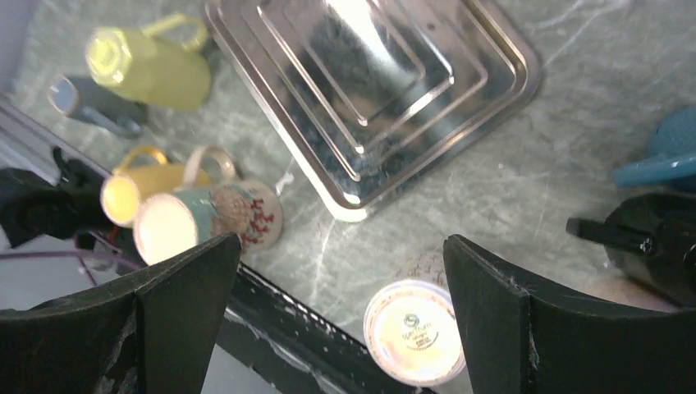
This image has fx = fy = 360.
How far ahead of the fingertips, along the gripper's axis, is the blue mug at [83, 102]? Roughly is fine. Answer: 27 cm.
How much further along its pointing direction must the tool tip go to reach the level of the metal tray at [385, 78]? Roughly is fine. Answer: 27 cm.
For alignment with the blue mug at [83, 102], what lateral step should the arm take? Roughly is fine. Answer: Left: 32 cm.
Where does the metal tray at [385, 78] sit, left or right, with respect to the gripper? Answer: Right.
